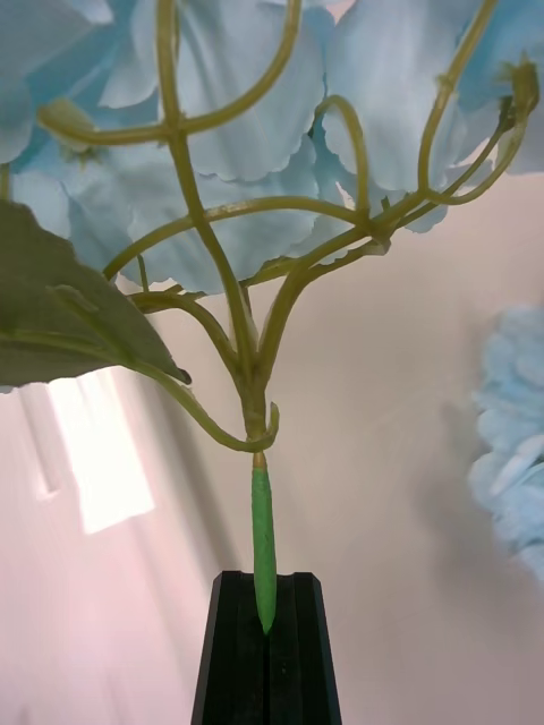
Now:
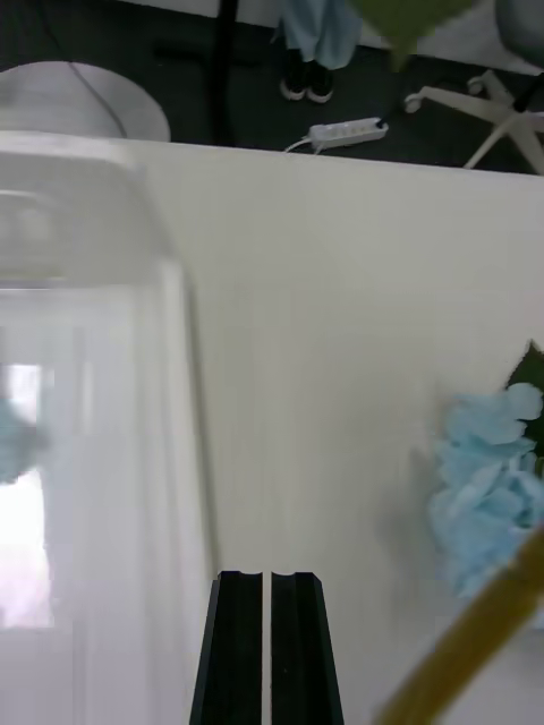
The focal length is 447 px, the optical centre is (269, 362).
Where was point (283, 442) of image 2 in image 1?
[291, 435]
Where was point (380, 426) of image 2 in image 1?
[402, 386]
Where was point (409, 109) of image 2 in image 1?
out of view
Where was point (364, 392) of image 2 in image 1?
[377, 349]
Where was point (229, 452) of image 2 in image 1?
[232, 463]
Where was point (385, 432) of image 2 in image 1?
[410, 391]
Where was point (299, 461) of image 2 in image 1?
[313, 453]
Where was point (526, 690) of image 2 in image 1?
out of view
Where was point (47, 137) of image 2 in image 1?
out of view
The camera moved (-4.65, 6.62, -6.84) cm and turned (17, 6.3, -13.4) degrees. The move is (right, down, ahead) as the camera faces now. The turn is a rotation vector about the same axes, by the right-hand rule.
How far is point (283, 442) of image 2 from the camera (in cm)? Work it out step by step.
Match in image 1: (291, 435)
Lens distortion: small
Corrected for the turn = (291, 435) rotated by (-17, -6.3, 13.4) degrees = (206, 579)
Disparity in y = 579 - 442 = 137 px
Pixels from centre = 579 - 362 = 217 px
Depth = (focal length · move down - pixels from centre · move ahead) / disparity = (447 · 6.62 - 217 · (-6.84)) / 137 = (2959.14 - (-1484.28)) / 137 = 4443.42 / 137 = 32.4 cm
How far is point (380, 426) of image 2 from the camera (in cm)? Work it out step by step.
Match in image 1: (402, 386)
Lens distortion: small
Corrected for the turn = (402, 386) rotated by (-17, -6.3, 13.4) degrees = (332, 549)
Disparity in y = 549 - 426 = 123 px
Pixels from centre = 549 - 362 = 187 px
Depth = (focal length · move down - pixels from centre · move ahead) / disparity = (447 · 6.62 - 187 · (-6.84)) / 123 = (2959.14 - (-1279.08)) / 123 = 4238.22 / 123 = 34.5 cm
